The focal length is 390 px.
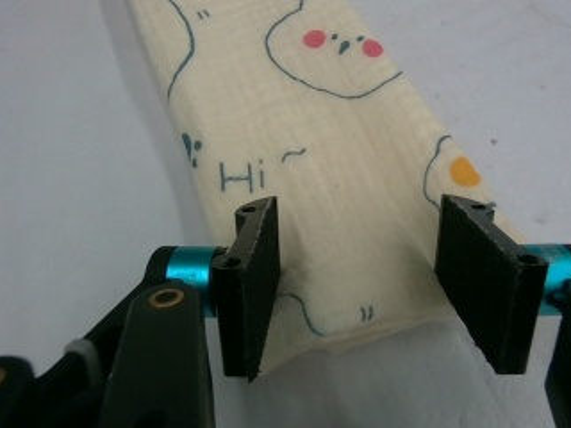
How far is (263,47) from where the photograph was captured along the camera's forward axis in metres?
0.161

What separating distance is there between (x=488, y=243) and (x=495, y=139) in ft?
0.240

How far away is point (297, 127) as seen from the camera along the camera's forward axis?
0.440ft

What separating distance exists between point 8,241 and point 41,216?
12mm

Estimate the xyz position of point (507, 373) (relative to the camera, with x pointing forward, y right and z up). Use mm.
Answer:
(66, 40, -29)

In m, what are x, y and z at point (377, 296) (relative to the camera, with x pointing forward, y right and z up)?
(0.093, 0.023, -0.020)

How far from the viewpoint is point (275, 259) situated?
95 millimetres

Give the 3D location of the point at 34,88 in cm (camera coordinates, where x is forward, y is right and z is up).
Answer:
(16.1, -9.8, 5.0)

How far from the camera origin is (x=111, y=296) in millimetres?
115

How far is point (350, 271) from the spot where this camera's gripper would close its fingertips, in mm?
16

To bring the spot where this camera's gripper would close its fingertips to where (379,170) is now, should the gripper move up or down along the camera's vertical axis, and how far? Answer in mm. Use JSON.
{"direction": "up", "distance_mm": 20}

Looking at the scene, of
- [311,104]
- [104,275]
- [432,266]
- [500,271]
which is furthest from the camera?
[311,104]

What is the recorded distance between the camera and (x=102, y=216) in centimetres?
12.9

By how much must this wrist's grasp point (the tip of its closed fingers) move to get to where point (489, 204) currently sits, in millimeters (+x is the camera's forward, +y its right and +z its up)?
(4, 45, 9)

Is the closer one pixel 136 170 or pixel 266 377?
pixel 266 377

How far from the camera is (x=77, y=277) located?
119 millimetres

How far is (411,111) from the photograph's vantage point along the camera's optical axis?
0.128 meters

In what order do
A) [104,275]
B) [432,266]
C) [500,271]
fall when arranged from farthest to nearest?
[104,275]
[432,266]
[500,271]

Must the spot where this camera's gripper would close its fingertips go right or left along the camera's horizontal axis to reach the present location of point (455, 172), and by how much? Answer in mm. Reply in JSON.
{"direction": "right", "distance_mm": 31}

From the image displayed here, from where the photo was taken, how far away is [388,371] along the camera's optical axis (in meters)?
0.097

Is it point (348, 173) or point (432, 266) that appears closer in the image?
point (432, 266)

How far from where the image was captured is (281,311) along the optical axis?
0.094 metres

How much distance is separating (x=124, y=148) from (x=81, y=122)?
0.076ft

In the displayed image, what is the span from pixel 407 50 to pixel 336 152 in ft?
0.208

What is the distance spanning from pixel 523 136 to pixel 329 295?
3.66 inches

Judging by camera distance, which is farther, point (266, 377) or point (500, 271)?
point (266, 377)

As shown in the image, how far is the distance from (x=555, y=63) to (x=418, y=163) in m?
0.084
